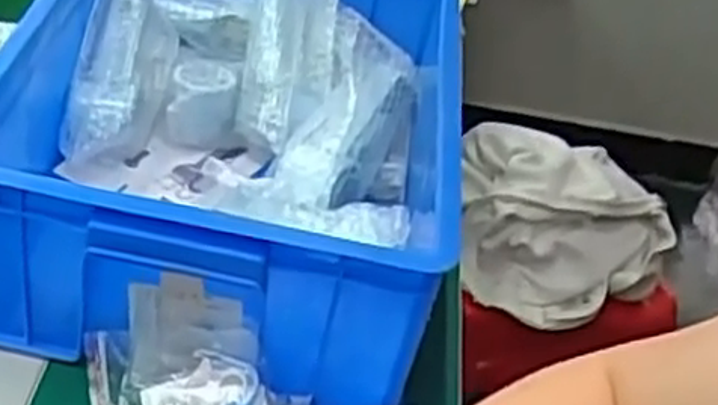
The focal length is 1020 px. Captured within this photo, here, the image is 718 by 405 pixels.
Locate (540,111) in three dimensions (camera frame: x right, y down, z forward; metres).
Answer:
(0.408, -0.210, 2.399)

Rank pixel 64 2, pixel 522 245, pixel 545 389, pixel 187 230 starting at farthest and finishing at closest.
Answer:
pixel 522 245
pixel 64 2
pixel 187 230
pixel 545 389

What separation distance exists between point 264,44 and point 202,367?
33.5cm

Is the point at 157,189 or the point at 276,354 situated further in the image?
the point at 157,189

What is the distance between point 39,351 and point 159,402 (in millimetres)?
105

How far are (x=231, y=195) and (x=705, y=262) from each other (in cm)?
177.3

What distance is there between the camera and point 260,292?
65.6 centimetres

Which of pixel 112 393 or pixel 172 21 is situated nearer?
pixel 112 393

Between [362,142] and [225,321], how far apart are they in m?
0.256

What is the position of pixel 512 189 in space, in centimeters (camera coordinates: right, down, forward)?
(16.2, -1.5, 113.6)

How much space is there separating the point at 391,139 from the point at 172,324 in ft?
0.955

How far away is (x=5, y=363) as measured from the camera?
713 millimetres

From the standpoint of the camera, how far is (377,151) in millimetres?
889

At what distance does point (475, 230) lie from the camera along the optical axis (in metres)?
1.160

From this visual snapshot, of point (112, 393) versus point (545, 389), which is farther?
point (112, 393)

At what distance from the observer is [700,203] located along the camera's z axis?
2302 millimetres

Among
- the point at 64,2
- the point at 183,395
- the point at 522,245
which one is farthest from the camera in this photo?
the point at 522,245

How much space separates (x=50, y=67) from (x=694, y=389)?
0.617m

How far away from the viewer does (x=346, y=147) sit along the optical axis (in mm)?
840

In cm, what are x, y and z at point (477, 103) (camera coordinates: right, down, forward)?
(24.1, -20.6, 216.2)

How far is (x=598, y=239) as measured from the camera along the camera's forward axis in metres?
1.152

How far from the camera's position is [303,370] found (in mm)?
743

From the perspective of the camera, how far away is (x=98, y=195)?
617 millimetres
